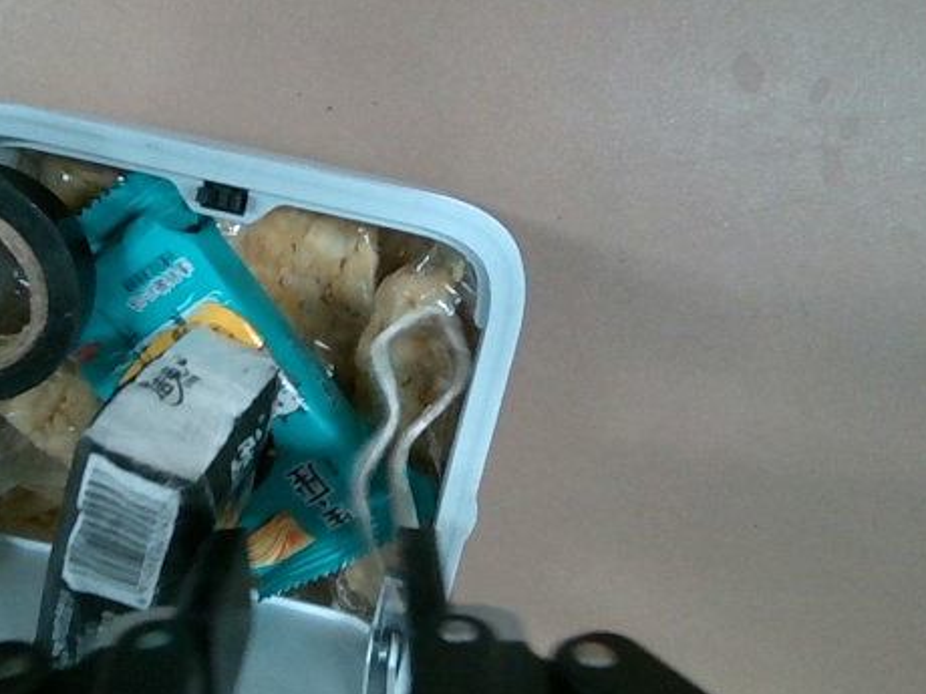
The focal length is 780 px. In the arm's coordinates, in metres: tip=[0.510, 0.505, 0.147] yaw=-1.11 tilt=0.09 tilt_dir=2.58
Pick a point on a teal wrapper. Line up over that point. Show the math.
Teal wrapper: at (166, 264)
Where the gripper would land: (341, 500)
Offset right in the image: about -0.041 m
Offset up in the image: about 0.062 m
Image right, in the arm's axes = (cos(yaw), sin(yaw)) = (cos(-1.11), sin(-1.11)) = (0.445, -0.896)
Image up, in the arm's axes = (-sin(yaw), cos(yaw)) = (0.896, 0.445)
Move = offset right * image right + offset up * image up = -0.041 * (0.445, -0.896) + 0.062 * (0.896, 0.445) = (0.037, 0.064) m
New position = tip + move = (0.510, 0.505) + (0.037, 0.064) = (0.547, 0.569) m
Distance to move = sqrt(0.037^2 + 0.064^2) = 0.074 m
Lined up to begin with (within 0.02 m)? 0.074 >= 0.02, so no
